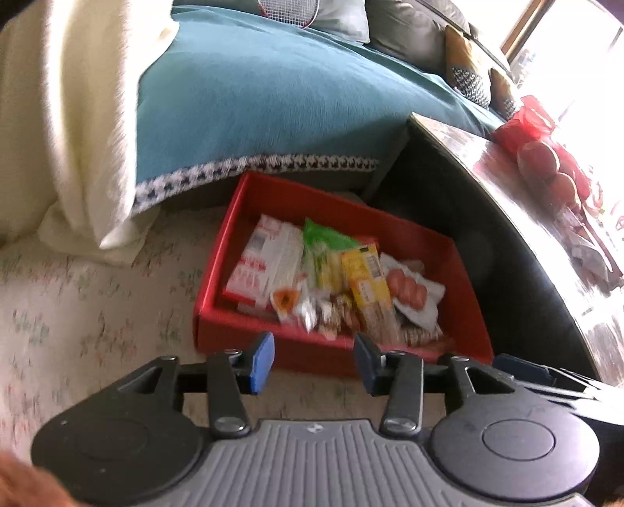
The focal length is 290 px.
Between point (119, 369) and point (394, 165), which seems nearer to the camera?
point (119, 369)

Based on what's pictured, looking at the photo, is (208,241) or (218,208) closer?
(208,241)

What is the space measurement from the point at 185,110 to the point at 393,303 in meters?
0.273

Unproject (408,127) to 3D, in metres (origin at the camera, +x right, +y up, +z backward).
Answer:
(0.136, 0.204, -0.368)

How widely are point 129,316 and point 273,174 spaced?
213 millimetres

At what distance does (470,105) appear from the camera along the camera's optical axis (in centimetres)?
82.9

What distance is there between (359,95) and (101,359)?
39.3 centimetres

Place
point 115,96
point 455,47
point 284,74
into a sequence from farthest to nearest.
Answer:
point 455,47 → point 284,74 → point 115,96

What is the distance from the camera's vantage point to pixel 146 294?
0.770 ft

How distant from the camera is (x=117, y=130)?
5.87 inches

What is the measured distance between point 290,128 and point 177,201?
14.7 cm

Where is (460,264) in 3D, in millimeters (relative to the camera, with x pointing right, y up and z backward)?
(183, 7, -334)

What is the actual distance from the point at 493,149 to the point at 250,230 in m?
0.549

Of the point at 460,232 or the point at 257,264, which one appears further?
the point at 460,232

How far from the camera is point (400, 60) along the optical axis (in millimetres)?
897

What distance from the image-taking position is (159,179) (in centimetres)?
21.7

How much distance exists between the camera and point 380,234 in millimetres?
340

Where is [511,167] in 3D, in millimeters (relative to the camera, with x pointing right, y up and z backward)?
(414, 214, -483)

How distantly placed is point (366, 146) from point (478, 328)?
0.268 m

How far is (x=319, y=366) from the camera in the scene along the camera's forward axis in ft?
0.765

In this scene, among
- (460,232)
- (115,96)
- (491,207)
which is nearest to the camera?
(115,96)

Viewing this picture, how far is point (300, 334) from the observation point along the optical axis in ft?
0.644

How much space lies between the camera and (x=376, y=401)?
0.835 feet
